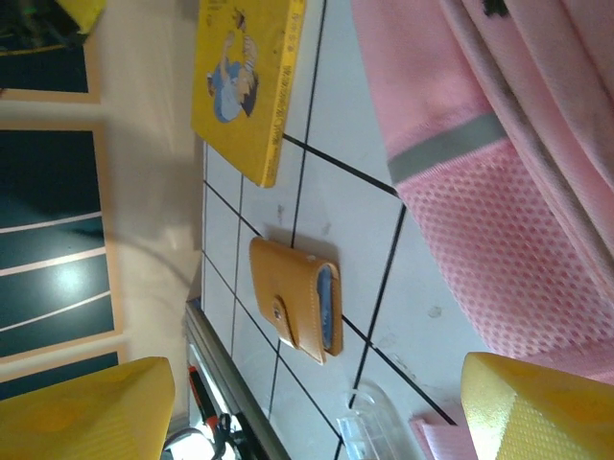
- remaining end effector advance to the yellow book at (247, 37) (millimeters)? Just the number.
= 264
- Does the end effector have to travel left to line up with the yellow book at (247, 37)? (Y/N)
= Y
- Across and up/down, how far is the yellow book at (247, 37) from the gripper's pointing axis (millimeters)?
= left by 49, up by 78
